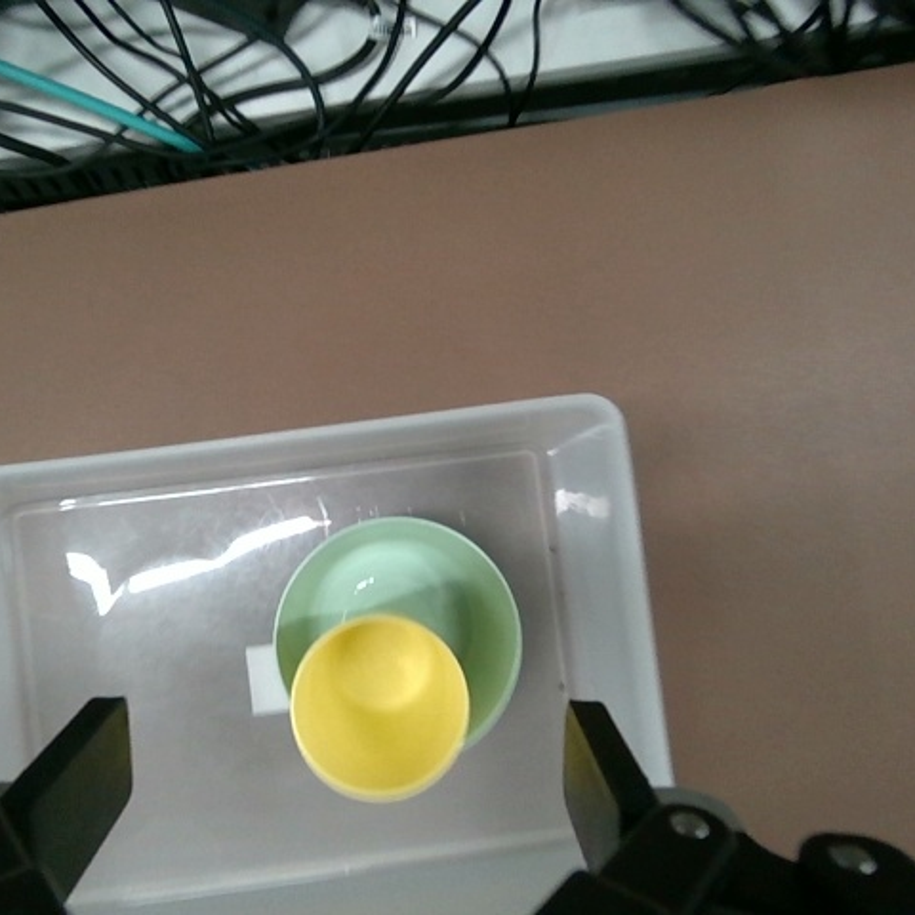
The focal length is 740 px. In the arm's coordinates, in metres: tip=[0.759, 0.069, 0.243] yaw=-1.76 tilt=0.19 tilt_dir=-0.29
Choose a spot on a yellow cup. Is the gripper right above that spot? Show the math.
Yellow cup: pixel (378, 687)
Where the gripper would land: (367, 638)
Error right in the picture ≈ 0.005 m
Error up in the picture ≈ -0.025 m
Picture right, in the arm's axes = (cos(yaw), sin(yaw)) = (cos(-1.76), sin(-1.76)) = (-0.188, -0.982)
Picture up, in the arm's axes = (-sin(yaw), cos(yaw)) = (0.982, -0.188)
Move = error right × picture right + error up × picture up = 0.005 × (-0.188, -0.982) + (-0.025) × (0.982, -0.188) = (-0.025, 0.000) m
Target = tip + move = (0.759, 0.069) + (-0.025, 0.000) = (0.734, 0.069) m
Distance to move = √((-0.025)² + 0.000²) = 0.025 m
Lined up (within 0.02 m)? 0.025 ≥ 0.02, so no
